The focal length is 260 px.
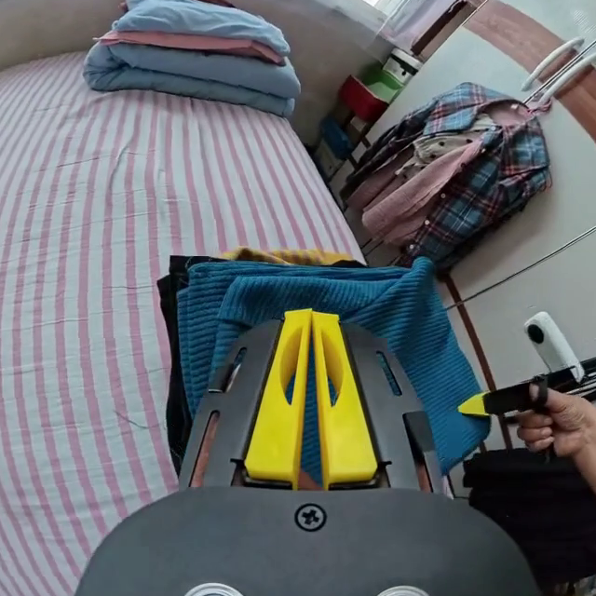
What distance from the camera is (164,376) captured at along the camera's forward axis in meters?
0.293

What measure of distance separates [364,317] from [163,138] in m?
0.540

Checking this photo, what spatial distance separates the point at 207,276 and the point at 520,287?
1.036 m

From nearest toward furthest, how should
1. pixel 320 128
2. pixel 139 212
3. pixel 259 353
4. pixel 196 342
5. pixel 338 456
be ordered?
pixel 338 456, pixel 259 353, pixel 196 342, pixel 139 212, pixel 320 128

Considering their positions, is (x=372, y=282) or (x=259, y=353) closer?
(x=259, y=353)

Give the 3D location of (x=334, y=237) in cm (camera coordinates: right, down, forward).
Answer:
(7.4, -12.3, 52.4)

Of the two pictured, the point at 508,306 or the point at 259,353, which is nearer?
the point at 259,353

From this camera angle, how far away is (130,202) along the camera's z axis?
0.370 metres

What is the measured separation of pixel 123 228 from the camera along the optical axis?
1.143 ft

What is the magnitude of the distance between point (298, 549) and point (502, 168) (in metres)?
0.946

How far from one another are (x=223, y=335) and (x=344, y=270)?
0.460 feet

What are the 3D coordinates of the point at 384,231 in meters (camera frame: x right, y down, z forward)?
(0.318, -0.251, 0.926)

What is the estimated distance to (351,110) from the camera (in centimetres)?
144.8

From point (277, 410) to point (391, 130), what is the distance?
1161 mm

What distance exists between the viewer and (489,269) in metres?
0.845

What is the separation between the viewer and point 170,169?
0.430 meters

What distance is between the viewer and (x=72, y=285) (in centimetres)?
28.3

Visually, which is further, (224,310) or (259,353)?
(224,310)

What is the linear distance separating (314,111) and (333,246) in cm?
162.1

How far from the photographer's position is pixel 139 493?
21.9cm

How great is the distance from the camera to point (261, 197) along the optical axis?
0.496 m

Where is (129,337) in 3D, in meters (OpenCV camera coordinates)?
(-0.220, 0.048, 0.298)

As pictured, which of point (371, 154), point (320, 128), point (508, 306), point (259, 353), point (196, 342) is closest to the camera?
point (259, 353)
